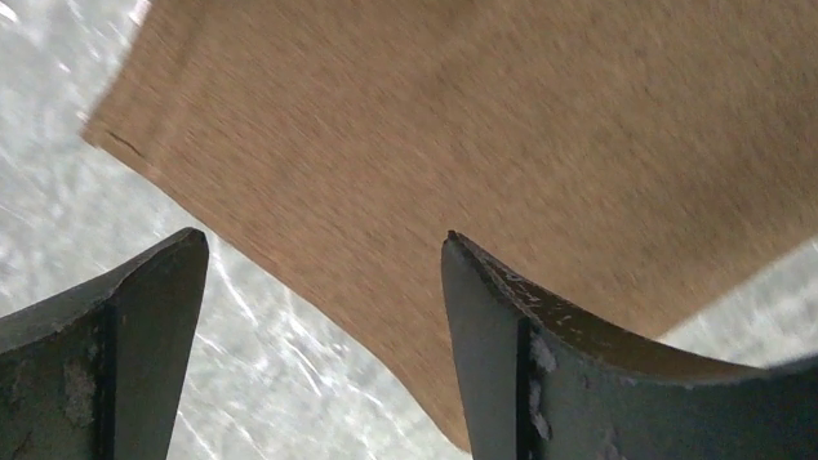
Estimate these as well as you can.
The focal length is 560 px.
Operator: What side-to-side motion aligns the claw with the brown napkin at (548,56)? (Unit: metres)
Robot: Best guess: 0.078 meters to the right.
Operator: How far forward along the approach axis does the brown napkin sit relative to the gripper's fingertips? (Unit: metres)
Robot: I'd say 0.077 meters.
